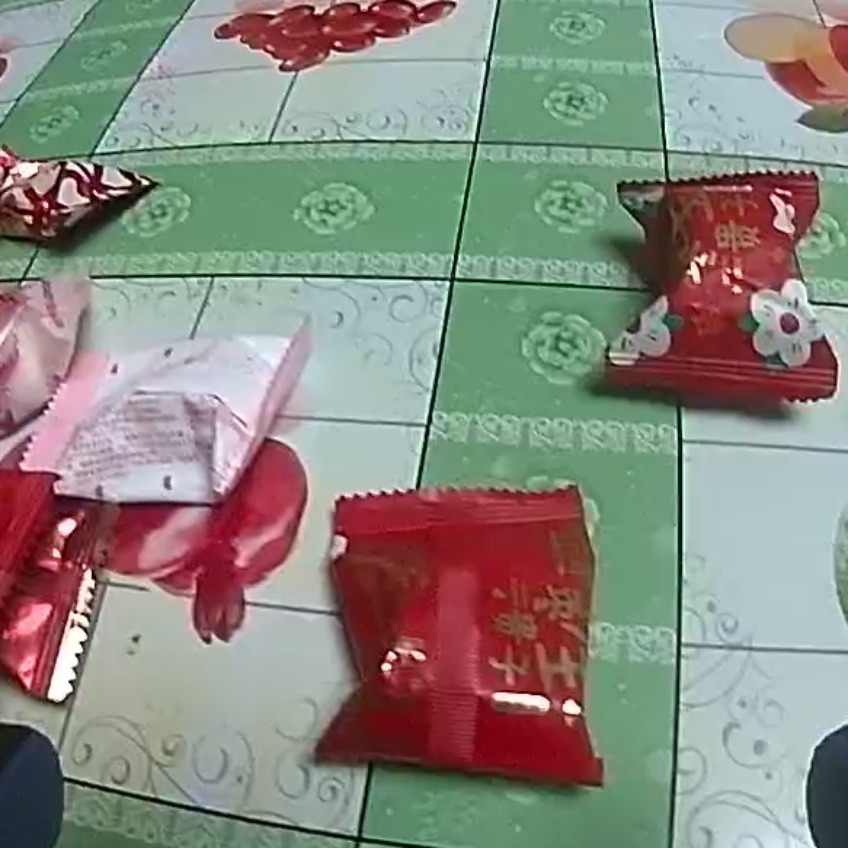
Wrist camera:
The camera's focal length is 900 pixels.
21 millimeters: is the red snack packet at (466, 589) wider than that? Yes
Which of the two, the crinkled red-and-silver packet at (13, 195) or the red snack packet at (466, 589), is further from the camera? The crinkled red-and-silver packet
